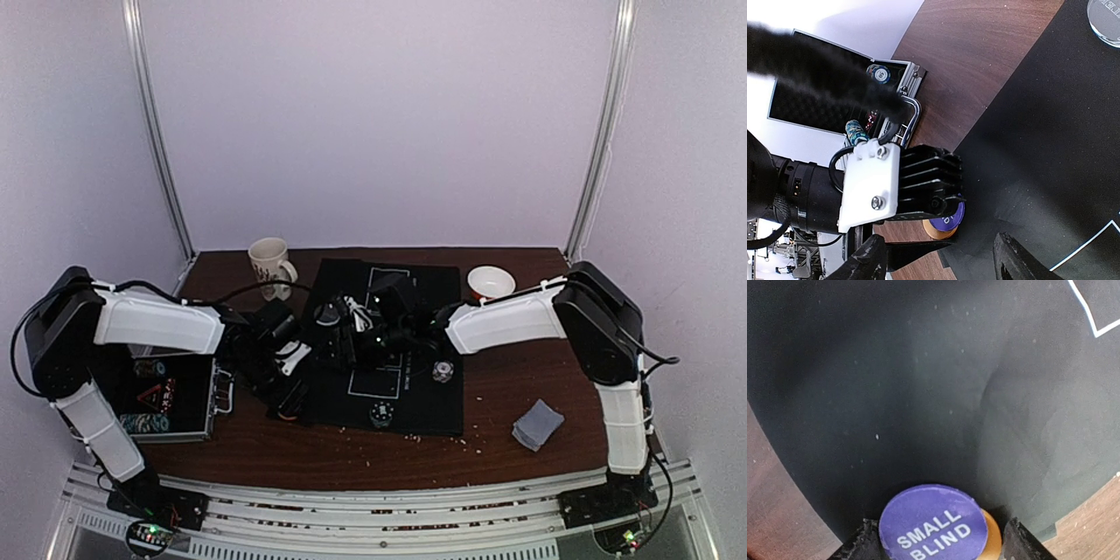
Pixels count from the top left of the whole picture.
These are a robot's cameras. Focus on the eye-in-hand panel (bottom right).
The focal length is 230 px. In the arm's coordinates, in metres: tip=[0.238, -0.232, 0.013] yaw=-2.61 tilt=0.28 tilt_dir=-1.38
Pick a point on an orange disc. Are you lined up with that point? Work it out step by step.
Orange disc: pixel (991, 540)
Where the gripper would land: (942, 532)
Gap right in the image ≈ 0.021 m
Gap up in the image ≈ 0.000 m
Image right, in the arm's axes = (cos(yaw), sin(yaw)) = (cos(-2.61), sin(-2.61)) = (-0.862, -0.507)
Image up, in the arm's axes = (-sin(yaw), cos(yaw)) = (0.507, -0.862)
Move = gap right · image right + gap up · image up = 0.021 · (-0.862, -0.507) + 0.000 · (0.507, -0.862) = (-0.018, -0.011) m
Goal = tip + move = (0.238, -0.232) + (-0.018, -0.011) = (0.220, -0.243) m
Length of the move = √((-0.018)² + (-0.011)²) = 0.021 m
Lined up (within 0.02 m)? 0.021 ≥ 0.02, so no
